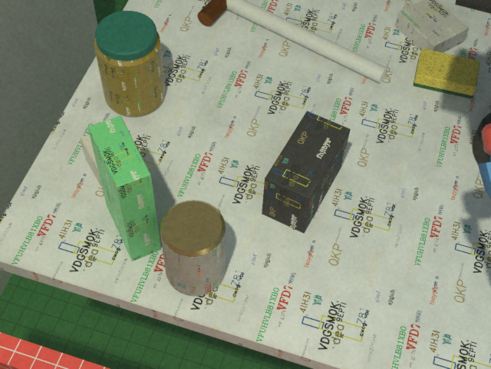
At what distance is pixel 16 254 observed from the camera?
956 mm

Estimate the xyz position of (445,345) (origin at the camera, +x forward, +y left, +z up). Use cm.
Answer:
(90.4, -23.8, -19.1)

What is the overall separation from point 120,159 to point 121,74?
0.684 ft

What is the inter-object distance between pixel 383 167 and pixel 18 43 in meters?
0.913

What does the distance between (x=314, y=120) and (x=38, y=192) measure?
0.377 meters

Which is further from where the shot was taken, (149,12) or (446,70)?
(149,12)

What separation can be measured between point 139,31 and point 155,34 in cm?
2.2

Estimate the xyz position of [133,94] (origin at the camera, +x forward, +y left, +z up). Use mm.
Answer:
(1035, 153, 123)

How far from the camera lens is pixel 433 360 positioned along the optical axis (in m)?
0.893

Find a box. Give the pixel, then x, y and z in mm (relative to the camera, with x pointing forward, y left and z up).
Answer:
(304, 171), at (934, -73, 16)

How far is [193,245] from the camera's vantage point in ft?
2.770

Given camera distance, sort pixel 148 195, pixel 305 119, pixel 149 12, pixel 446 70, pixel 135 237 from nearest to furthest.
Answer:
pixel 148 195 < pixel 135 237 < pixel 305 119 < pixel 446 70 < pixel 149 12

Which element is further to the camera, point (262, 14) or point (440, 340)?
point (262, 14)

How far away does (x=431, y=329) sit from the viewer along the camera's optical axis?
36.01 inches

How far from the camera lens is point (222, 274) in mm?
929

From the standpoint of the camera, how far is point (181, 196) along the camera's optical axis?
3.314 ft

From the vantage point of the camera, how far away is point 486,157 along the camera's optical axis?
1.024m

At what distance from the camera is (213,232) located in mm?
854
